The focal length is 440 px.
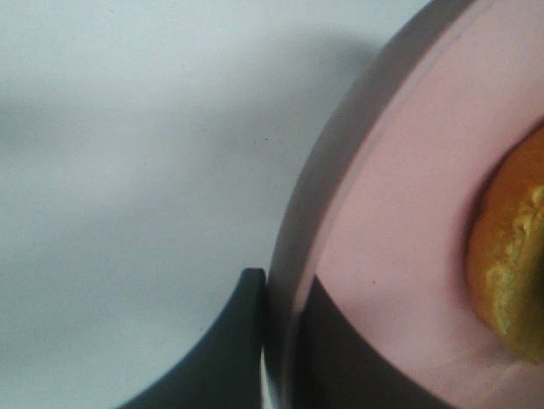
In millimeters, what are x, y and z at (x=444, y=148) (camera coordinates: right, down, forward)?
(47, -15, 118)

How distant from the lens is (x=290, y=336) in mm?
92

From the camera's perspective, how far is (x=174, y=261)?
242 mm

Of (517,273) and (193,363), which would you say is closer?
(193,363)

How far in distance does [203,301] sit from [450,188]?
17.7 centimetres

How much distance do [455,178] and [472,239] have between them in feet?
0.084

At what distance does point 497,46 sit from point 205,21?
138 mm

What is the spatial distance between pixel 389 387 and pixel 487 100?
0.083 metres

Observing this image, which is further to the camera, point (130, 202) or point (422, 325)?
point (130, 202)

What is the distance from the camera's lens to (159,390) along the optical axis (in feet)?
0.215

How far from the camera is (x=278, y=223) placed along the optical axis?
27.5cm

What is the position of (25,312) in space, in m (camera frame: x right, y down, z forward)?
(-0.115, 0.050, 0.208)

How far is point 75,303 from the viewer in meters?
0.220

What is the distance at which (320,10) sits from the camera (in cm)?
23.5

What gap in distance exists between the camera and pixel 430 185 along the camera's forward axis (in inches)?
4.81

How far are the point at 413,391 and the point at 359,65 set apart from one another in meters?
0.230

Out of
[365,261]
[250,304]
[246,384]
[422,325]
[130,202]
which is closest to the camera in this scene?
[246,384]

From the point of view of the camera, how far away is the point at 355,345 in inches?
3.21

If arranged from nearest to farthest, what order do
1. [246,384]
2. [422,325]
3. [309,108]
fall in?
[246,384]
[422,325]
[309,108]

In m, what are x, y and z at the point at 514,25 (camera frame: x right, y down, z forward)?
(0.058, -0.043, 0.103)

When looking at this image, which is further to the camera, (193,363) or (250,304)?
(250,304)

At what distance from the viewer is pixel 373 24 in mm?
259

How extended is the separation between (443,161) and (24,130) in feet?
0.526
